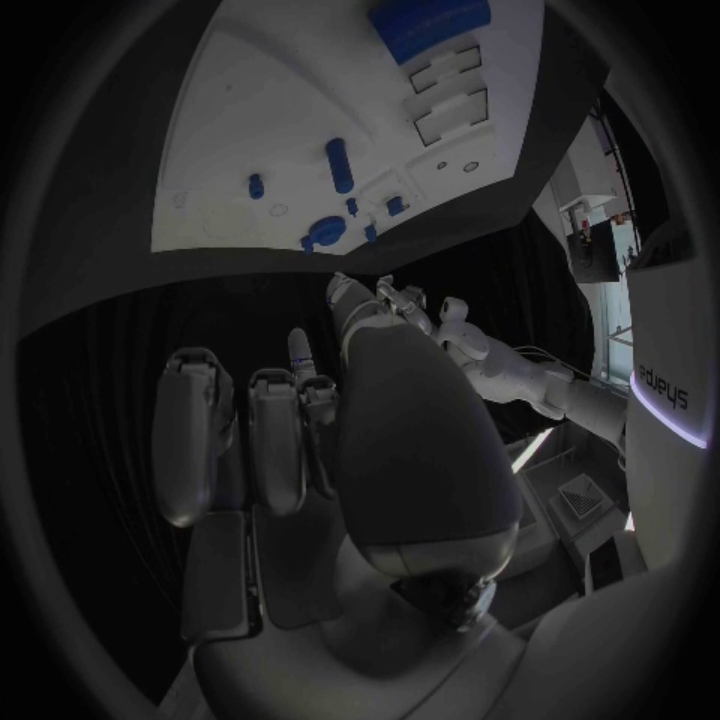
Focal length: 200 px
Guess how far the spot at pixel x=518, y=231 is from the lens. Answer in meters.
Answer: 0.961 meters.
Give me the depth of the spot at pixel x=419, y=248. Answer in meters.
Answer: 0.614 meters.
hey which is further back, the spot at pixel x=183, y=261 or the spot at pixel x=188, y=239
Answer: The spot at pixel x=183, y=261.
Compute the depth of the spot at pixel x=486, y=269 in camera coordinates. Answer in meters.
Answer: 1.038 meters.
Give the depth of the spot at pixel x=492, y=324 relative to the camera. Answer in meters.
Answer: 1.044 meters.
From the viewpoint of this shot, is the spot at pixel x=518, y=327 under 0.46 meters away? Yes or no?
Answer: No.
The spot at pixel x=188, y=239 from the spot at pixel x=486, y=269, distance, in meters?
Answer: 1.366 meters.
